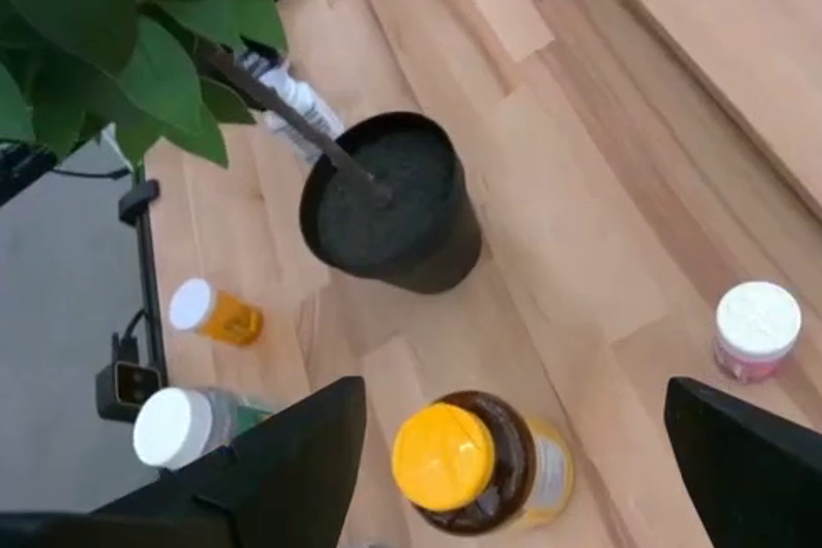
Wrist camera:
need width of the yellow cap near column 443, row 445 About 4.7 cm
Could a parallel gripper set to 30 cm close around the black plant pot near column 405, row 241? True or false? True
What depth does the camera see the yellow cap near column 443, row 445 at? About 24.6 cm
